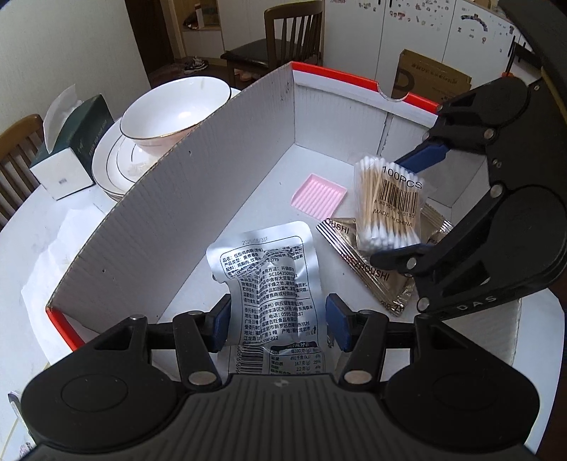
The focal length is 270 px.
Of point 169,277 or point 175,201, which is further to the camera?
point 169,277

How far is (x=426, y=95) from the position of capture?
1.199 metres

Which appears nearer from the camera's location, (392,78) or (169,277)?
(169,277)

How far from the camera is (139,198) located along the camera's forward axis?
0.140m

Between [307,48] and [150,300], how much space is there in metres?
1.553

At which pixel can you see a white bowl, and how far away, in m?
(177, 110), 0.253 m

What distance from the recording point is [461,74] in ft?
3.391

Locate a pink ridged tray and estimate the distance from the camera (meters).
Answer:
(319, 195), 0.261 meters

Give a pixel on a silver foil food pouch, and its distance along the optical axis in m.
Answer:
(273, 273), 0.154 m

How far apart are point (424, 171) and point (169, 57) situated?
3.107 meters

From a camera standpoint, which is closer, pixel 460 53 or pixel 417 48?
pixel 460 53

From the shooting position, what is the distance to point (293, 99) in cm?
25.3

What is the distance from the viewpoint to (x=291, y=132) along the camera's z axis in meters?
0.284

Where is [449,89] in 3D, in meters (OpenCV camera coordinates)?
(0.946, -0.818, 1.094)

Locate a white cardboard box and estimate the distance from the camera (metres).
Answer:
(198, 184), 0.186 metres

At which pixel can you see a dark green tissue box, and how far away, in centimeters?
(71, 149), 23.6 centimeters

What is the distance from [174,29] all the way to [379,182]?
9.875ft

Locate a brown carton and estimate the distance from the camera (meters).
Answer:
(432, 78), 1.107 meters

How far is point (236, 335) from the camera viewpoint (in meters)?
0.133

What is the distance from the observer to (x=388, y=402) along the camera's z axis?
0.048 m

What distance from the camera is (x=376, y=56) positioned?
134.0 cm

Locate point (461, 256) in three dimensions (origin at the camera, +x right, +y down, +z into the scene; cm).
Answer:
(9.0, 1.0, 11.0)

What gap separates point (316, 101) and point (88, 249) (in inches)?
9.27
